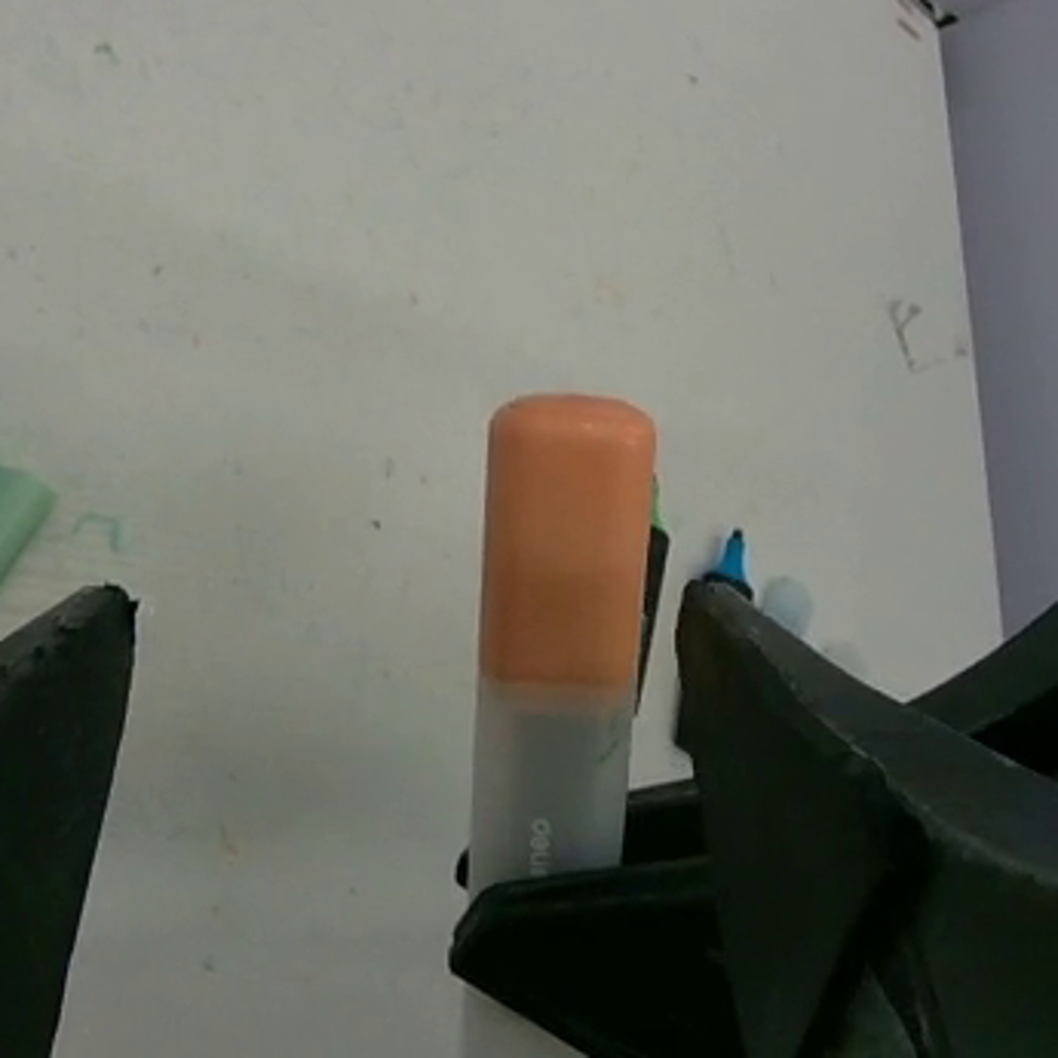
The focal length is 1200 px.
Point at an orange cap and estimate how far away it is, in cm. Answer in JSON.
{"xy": [568, 483], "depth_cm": 16.2}
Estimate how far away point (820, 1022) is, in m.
0.10
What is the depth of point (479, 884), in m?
0.18
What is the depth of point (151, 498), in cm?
34.1
